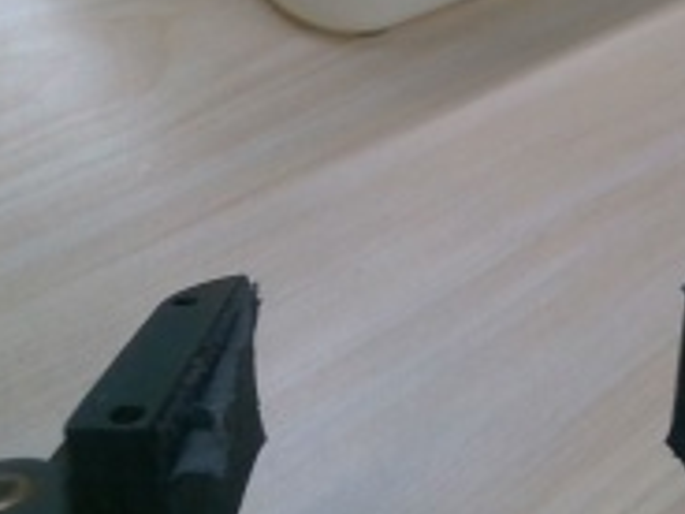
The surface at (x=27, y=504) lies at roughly 6.5 centimetres from the camera.
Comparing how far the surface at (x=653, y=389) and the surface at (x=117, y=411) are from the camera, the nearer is the surface at (x=117, y=411).
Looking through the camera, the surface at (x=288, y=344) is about 17.0 centimetres away.
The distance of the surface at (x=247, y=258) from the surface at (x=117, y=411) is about 11.2 centimetres.
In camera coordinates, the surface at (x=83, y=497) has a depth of 6.9 centimetres.
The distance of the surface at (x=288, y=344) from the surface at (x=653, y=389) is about 8.2 centimetres.
